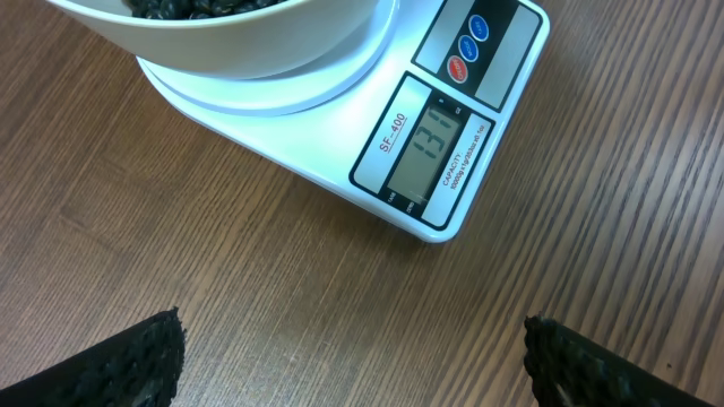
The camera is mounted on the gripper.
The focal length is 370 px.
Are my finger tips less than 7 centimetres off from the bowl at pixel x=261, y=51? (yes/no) no
